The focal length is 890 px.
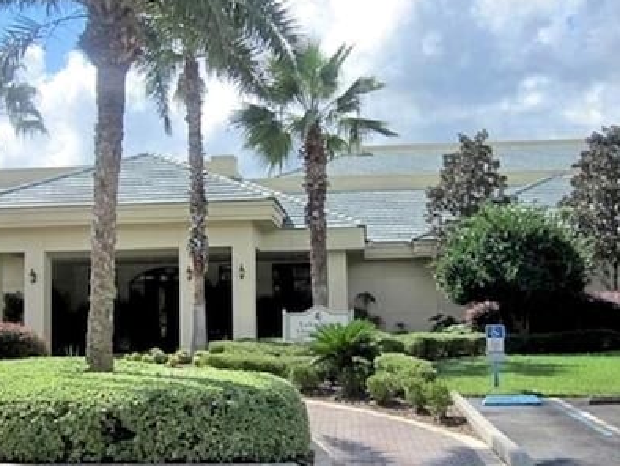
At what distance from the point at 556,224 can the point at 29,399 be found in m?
17.7

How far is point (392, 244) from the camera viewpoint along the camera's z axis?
1111 inches

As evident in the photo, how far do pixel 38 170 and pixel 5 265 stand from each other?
8.89 meters

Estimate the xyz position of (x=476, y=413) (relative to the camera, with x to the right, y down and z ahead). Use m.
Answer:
(2.40, 2.61, 12.92)

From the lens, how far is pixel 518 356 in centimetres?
2233

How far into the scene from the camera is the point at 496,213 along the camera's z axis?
24.0 metres

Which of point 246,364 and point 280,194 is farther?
point 280,194

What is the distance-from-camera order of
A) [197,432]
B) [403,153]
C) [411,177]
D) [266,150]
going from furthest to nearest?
[403,153] → [411,177] → [266,150] → [197,432]

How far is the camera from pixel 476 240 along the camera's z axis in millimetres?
24011

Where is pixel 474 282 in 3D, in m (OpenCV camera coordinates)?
(4.41, 1.33, 23.98)

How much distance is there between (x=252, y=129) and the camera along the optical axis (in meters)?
22.9

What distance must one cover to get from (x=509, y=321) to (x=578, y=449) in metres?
13.8

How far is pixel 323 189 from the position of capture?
22905mm

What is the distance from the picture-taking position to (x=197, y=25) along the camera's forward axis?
12.5 m

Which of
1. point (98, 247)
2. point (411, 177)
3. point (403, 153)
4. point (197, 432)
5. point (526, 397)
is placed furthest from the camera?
point (403, 153)

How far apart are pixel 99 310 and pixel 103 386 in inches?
84.5

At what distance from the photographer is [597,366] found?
19.7 m

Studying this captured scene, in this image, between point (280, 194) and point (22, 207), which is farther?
point (280, 194)

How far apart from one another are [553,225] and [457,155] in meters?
5.67

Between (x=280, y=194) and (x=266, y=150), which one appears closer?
(x=266, y=150)

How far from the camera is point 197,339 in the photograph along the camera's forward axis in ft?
72.4

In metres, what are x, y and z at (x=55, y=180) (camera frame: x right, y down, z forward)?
(-7.57, -1.57, 26.29)

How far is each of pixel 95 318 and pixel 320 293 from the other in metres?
11.3
